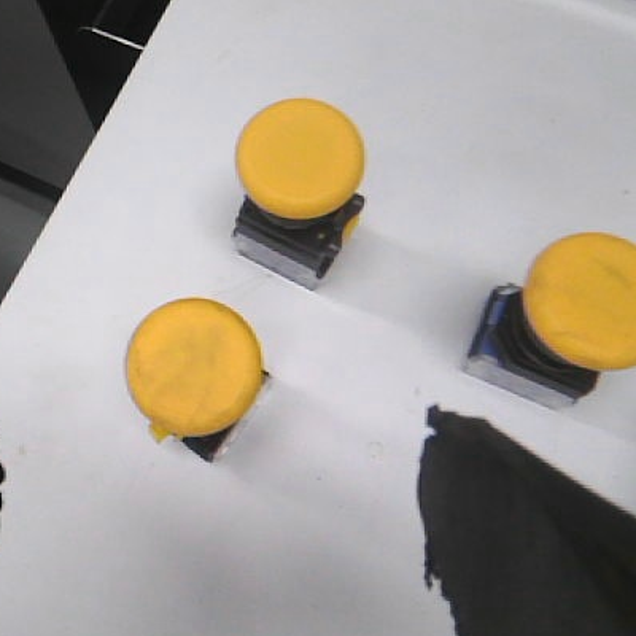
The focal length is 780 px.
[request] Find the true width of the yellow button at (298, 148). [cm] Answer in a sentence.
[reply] The yellow button at (298, 148) is roughly 3.7 centimetres across.
